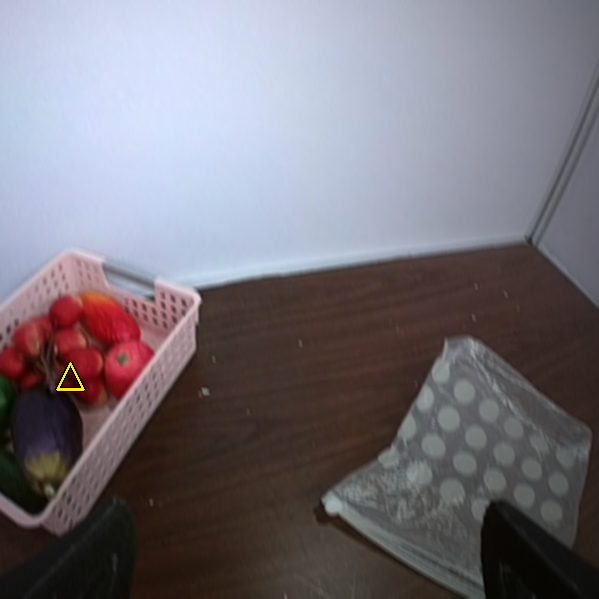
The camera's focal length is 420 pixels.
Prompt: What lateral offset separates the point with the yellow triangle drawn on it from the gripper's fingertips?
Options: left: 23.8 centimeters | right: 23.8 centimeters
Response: left: 23.8 centimeters

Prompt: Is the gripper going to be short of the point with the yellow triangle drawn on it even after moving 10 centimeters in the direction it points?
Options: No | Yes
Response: Yes

